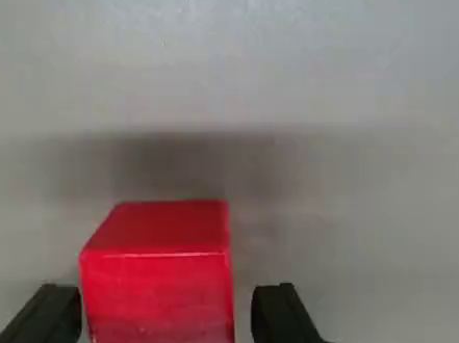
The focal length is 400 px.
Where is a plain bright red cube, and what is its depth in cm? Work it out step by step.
Location: (155, 265)
Edge pixels: (84, 294), (231, 288)
Span in the image = √((231 - 84)² + (294 - 288)²) = 147 px
Actual span ≈ 4.6 cm
Distance = focal length × actual span / span in the image = 400 × 4.6 / 147 = 12.5 cm
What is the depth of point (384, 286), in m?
0.177
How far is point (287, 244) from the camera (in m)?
0.175
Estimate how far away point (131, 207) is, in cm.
16.8
